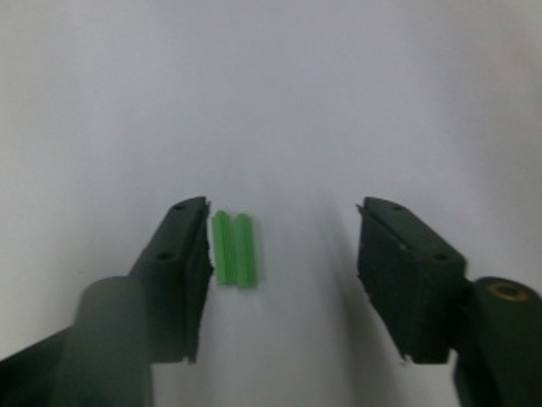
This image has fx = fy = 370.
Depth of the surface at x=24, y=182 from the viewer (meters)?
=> 0.143
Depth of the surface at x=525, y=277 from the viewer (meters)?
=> 0.122
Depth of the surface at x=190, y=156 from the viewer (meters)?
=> 0.142
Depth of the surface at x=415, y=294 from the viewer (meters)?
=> 0.072
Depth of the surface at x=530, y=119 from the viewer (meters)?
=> 0.138
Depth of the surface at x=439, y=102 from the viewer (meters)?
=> 0.142
